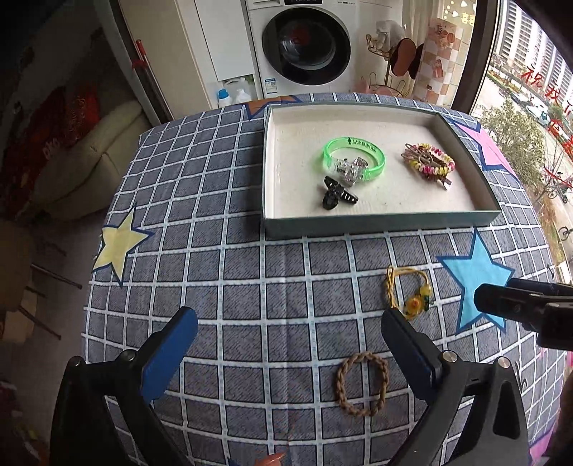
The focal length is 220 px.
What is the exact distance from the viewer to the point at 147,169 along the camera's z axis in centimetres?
30.7

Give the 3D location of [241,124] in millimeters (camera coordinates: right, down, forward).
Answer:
(-80, -204, 328)

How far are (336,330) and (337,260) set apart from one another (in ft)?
0.217

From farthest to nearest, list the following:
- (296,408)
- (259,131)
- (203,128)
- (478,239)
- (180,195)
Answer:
(203,128) → (259,131) → (180,195) → (478,239) → (296,408)

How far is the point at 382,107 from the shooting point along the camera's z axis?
0.910ft

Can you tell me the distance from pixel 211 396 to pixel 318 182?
0.830 feet

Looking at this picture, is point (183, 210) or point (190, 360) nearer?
point (190, 360)

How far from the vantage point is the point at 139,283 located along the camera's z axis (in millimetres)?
217

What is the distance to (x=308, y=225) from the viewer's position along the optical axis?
0.659 ft

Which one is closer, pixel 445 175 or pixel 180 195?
pixel 445 175

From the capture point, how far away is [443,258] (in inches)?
7.73

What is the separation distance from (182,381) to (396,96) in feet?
5.390

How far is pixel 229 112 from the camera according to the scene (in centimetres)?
34.5

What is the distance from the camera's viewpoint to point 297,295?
0.649ft

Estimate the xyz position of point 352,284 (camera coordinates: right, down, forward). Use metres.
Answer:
(0.059, 0.036, 0.197)

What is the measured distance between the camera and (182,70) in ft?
2.274

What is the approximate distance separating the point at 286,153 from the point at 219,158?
9.8 cm

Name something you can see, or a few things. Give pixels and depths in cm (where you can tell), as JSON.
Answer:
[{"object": "checked tablecloth", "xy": [251, 272], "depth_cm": 21.1}, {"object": "braided brown hair tie", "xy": [362, 384]}, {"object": "shallow tray", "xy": [380, 224], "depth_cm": 20.2}, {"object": "green bangle", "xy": [355, 158]}, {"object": "washing machine", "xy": [304, 43]}]
